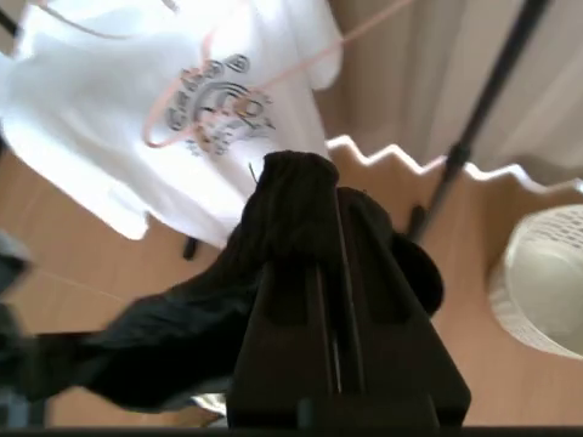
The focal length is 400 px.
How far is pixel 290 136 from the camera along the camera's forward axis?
82.4 cm

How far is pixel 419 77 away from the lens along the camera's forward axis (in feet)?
3.307

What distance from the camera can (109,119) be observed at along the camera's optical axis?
1.900 ft

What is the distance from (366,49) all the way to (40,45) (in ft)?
2.301

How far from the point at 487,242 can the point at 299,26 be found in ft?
3.286

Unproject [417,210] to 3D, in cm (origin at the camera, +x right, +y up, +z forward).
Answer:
(42.6, 2.7, 133.3)

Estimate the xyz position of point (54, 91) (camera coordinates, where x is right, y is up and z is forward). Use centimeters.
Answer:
(-30.1, 16.2, 50.2)

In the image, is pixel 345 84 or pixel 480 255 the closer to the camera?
pixel 345 84

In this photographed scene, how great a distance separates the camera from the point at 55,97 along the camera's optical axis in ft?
1.665

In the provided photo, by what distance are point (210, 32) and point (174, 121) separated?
0.522ft

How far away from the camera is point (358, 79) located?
1.049 m

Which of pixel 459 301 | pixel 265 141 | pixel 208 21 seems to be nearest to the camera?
pixel 208 21

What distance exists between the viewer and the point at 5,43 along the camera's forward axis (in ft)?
5.081

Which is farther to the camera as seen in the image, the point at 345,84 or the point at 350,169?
the point at 350,169

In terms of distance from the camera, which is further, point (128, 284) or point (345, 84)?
point (128, 284)

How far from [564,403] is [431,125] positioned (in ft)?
2.897

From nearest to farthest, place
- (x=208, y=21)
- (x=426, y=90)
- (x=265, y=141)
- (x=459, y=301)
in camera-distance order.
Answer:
(x=208, y=21) → (x=265, y=141) → (x=426, y=90) → (x=459, y=301)

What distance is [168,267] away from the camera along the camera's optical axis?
4.703ft

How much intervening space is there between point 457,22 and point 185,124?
58.0 centimetres

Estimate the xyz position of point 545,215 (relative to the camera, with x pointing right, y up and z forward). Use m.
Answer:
(0.632, 0.008, 0.973)

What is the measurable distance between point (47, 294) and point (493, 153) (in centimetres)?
160.2

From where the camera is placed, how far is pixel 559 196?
1307 millimetres

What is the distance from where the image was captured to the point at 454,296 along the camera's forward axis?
1250mm
